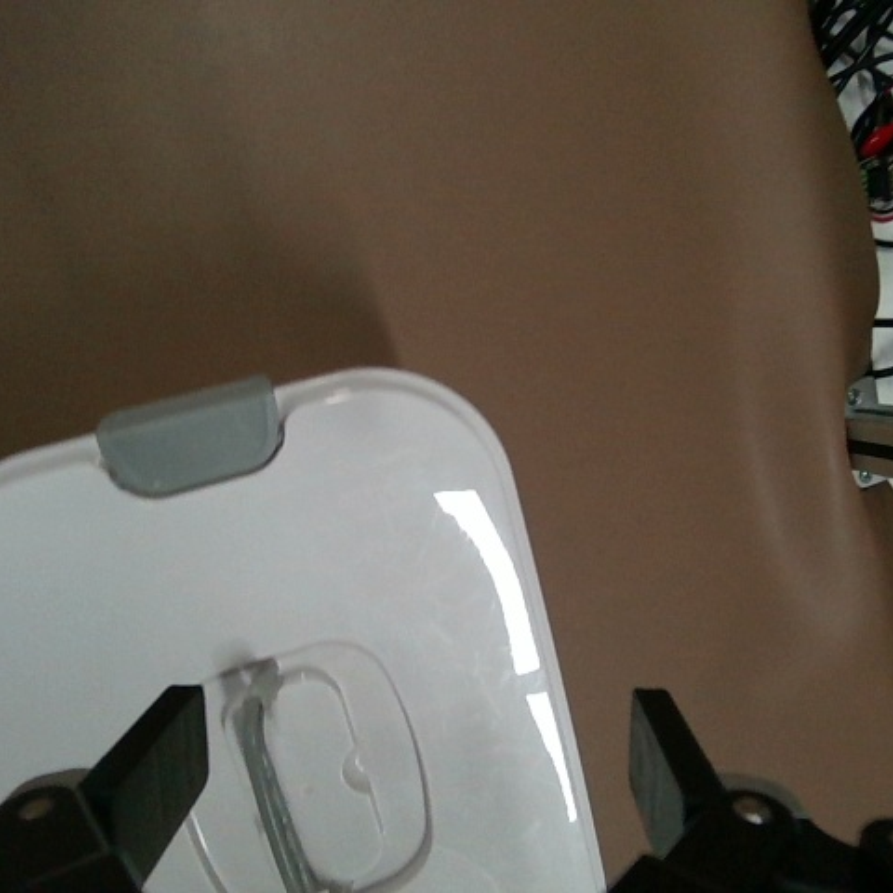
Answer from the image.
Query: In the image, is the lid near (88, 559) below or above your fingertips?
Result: above
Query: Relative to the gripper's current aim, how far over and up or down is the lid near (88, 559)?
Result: left: 0.125 m, up: 0.016 m
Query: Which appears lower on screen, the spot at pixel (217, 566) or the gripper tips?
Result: the gripper tips
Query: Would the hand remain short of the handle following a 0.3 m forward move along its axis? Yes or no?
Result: no
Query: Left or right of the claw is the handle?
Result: left
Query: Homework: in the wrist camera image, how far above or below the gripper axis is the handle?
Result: down: 0.092 m
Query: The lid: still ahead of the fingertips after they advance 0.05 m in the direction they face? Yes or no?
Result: yes
